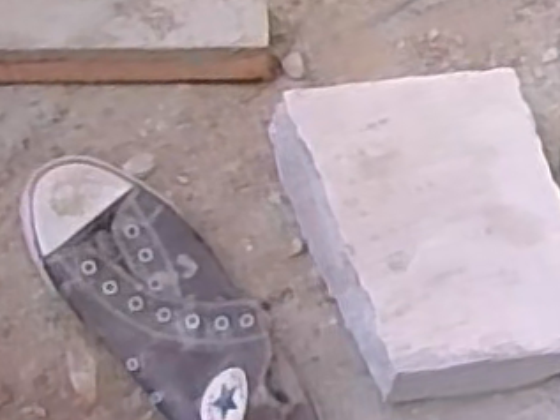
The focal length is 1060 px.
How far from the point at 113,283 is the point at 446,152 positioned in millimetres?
234

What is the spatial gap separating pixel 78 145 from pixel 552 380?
1.226 feet

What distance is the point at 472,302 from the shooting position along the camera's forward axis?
2.128 feet

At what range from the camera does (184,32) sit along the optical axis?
768mm

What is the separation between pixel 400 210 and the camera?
2.212 ft

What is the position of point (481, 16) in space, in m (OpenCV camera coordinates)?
(0.158, -0.151, 0.839)

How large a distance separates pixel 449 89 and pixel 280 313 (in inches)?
7.52

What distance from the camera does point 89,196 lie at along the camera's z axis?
28.03 inches

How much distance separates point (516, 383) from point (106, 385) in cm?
27.0

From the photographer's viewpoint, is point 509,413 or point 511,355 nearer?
point 511,355

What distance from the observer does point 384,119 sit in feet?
2.31

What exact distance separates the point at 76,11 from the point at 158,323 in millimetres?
243

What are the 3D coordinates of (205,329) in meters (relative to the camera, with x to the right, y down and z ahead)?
(-0.048, 0.077, 0.687)

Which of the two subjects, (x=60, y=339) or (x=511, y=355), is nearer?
(x=511, y=355)

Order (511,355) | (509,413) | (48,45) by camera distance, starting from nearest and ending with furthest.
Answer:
(511,355) → (509,413) → (48,45)

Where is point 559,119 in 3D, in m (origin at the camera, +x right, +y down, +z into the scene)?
(0.209, -0.068, 0.797)

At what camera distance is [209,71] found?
0.78 m

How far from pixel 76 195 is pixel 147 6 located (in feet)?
0.54

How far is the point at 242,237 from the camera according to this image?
75.6 cm

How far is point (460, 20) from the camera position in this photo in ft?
2.75

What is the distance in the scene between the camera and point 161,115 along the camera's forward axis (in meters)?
0.79

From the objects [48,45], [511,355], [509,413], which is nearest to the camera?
[511,355]
